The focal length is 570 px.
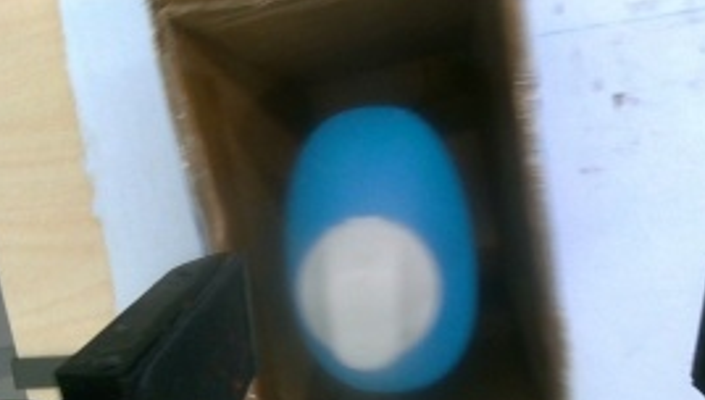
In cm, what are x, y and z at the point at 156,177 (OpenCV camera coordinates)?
(-11.4, -1.2, 35.4)

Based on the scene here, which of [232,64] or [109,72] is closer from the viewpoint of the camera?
[232,64]

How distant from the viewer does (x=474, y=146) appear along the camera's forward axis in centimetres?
30.9

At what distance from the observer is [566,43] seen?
0.305 m

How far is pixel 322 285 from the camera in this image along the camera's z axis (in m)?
0.144

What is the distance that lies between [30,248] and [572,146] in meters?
0.338

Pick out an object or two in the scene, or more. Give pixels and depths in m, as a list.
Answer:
- bottle [380, 251]: 0.140 m
- box [235, 138]: 0.197 m

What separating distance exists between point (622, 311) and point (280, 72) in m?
0.222

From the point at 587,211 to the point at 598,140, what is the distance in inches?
1.55

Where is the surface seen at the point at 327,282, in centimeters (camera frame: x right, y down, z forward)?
(-0.6, 2.1, 14.4)

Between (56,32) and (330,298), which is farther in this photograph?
(56,32)

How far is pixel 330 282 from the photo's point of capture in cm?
14.3

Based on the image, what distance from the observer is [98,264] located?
376 mm

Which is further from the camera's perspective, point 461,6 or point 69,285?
point 69,285

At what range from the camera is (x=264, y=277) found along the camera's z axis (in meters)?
0.197

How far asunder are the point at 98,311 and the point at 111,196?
0.078 metres

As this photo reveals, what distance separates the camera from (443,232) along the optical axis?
5.98 inches

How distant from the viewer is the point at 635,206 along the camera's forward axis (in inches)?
11.87
